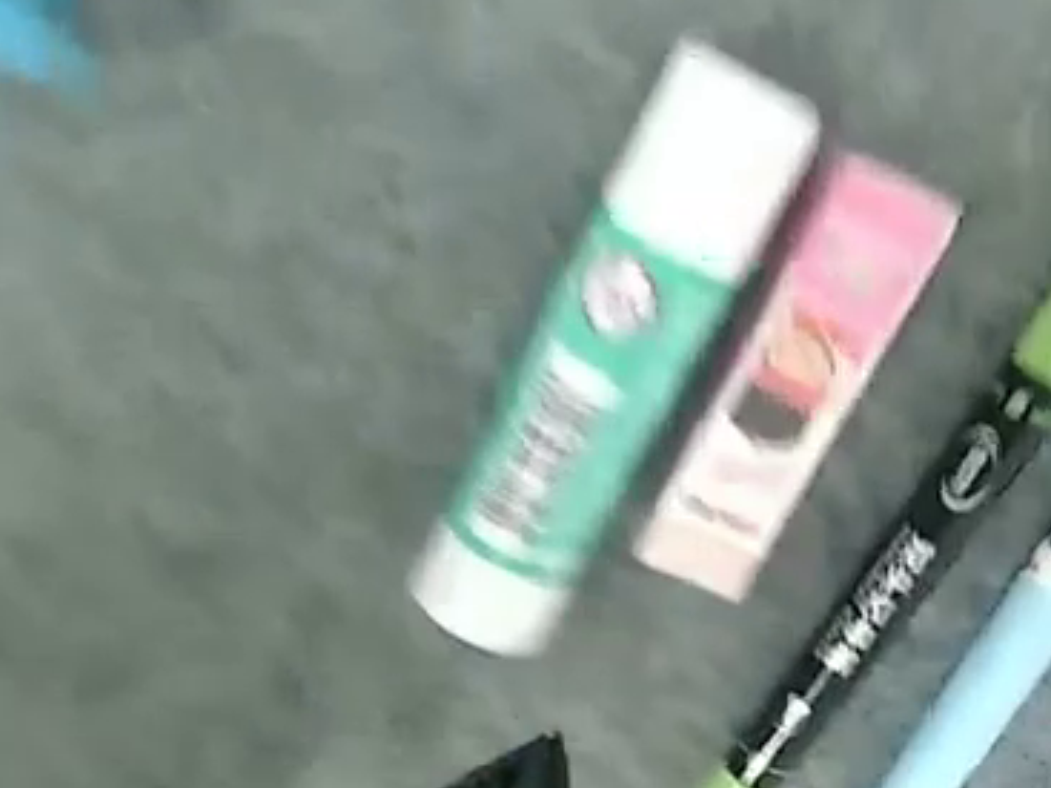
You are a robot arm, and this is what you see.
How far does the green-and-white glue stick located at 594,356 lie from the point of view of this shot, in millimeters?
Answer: 160 millimeters
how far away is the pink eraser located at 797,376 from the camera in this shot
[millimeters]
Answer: 165 millimeters
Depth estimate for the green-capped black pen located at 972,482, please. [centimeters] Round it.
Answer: 18 centimeters
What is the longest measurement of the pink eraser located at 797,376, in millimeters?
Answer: 59 millimeters
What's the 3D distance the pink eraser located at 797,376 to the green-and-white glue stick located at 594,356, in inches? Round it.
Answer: 1 inch
